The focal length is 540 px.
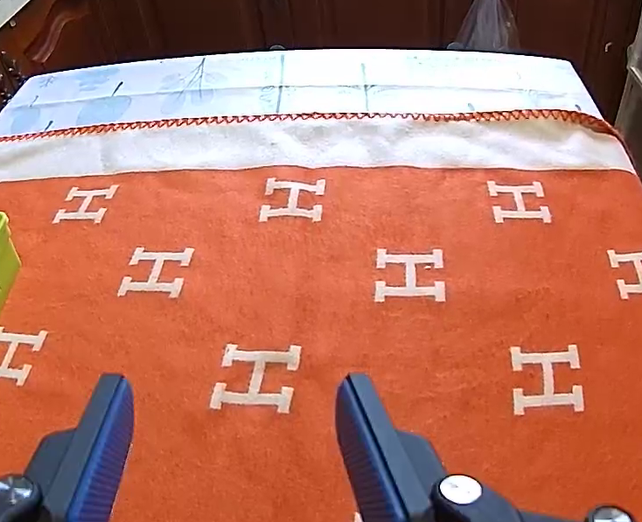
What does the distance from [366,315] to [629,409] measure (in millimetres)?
179

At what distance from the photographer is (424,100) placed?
489 millimetres

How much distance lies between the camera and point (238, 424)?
28.8 centimetres

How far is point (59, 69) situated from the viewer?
30.58 inches

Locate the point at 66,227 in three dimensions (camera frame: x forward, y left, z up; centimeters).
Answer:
(39.6, 20.4, 2.6)

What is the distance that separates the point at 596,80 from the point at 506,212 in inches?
34.80

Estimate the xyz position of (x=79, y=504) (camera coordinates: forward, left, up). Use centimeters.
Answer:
(7.3, 3.7, -4.0)

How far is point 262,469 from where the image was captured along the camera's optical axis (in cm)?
27.0

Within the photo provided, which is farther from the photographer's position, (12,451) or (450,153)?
(450,153)

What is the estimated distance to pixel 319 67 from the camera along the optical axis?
538 mm

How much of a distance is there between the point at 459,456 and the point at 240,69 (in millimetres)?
447

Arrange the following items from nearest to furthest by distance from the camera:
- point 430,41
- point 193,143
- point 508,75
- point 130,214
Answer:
point 130,214
point 193,143
point 508,75
point 430,41

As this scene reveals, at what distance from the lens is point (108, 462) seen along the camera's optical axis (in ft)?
0.305

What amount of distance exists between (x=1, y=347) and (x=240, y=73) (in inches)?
14.43

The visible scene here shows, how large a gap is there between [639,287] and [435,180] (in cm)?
17.8

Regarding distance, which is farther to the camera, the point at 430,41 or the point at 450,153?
the point at 430,41

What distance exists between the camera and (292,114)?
485 millimetres

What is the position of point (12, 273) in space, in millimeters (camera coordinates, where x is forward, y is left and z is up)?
(362, 235, -11)

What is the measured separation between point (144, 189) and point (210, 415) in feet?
0.697

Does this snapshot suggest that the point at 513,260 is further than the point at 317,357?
Yes

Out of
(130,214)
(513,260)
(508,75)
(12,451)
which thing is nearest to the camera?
(12,451)

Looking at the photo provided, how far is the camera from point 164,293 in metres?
0.350

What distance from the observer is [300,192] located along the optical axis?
40.7 centimetres
